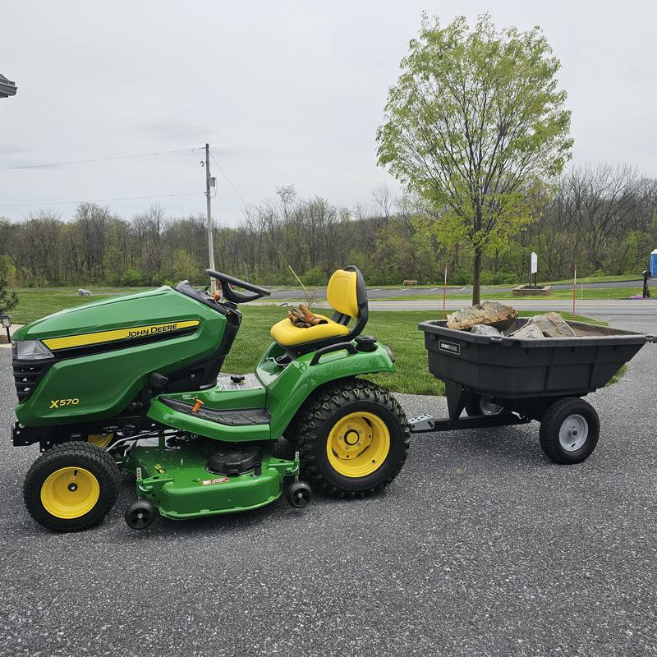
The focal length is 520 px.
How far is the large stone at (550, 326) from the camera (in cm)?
403.1
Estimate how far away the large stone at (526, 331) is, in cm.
386.1
